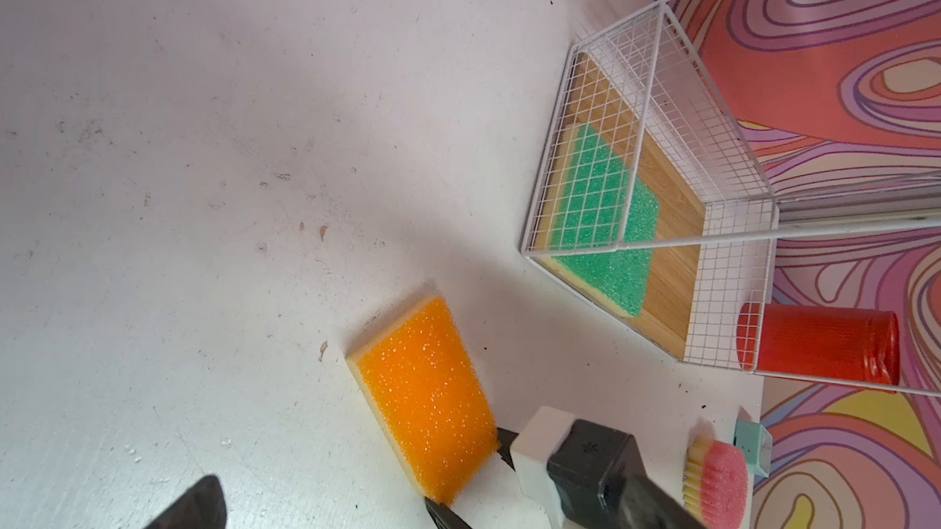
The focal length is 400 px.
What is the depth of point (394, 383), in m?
0.242
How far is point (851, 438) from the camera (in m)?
0.616
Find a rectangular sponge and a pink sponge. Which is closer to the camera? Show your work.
Rectangular sponge: at (412, 369), depth: about 24.8 cm
Pink sponge: at (713, 474), depth: about 47.5 cm
Depths: 24.8 < 47.5
Closer to the camera: rectangular sponge
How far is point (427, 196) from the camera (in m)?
0.275
